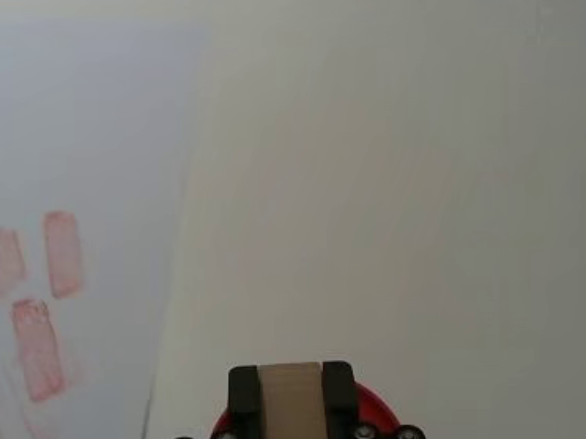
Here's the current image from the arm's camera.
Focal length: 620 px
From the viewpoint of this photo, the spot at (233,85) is 307mm away.
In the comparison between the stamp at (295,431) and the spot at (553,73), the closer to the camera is the stamp at (295,431).
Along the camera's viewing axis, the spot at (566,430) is 204mm out.
